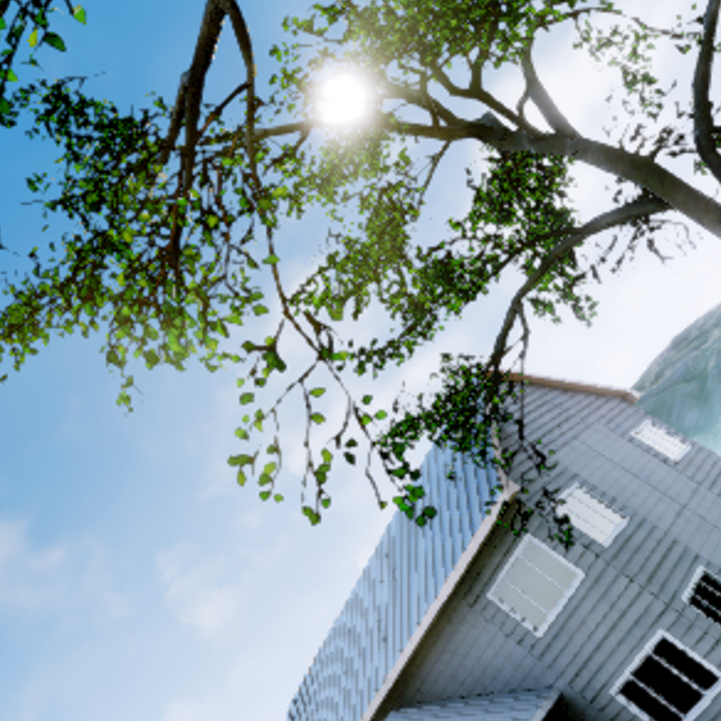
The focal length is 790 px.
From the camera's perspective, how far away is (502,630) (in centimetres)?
1950

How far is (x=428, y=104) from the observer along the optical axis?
50.1ft

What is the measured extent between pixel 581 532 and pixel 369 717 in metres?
7.53

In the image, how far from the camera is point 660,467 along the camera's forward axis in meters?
23.7

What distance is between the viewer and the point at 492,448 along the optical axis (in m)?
18.5

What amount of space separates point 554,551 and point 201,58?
1287 cm

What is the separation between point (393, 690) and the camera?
70.1 ft

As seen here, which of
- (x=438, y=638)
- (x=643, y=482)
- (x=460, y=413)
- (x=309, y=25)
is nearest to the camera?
(x=309, y=25)

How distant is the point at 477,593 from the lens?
19653 mm

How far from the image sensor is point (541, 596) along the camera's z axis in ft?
62.1

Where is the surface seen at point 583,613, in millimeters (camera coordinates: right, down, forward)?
(4509, 5357, 18446)

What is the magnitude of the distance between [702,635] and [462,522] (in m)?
5.12

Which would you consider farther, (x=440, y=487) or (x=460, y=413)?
(x=440, y=487)

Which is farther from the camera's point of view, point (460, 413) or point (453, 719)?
point (453, 719)

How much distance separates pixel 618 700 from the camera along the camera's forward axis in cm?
1841

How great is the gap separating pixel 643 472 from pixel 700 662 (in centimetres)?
620

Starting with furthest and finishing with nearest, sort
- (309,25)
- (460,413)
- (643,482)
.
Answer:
1. (643,482)
2. (460,413)
3. (309,25)

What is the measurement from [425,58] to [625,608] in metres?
11.9

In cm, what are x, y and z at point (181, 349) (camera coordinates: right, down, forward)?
(-253, -17, 1063)

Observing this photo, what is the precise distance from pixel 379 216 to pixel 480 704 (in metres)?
11.6

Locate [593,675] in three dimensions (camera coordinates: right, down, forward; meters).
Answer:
(4.73, 6.70, 18.61)

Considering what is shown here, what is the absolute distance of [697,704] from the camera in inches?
696
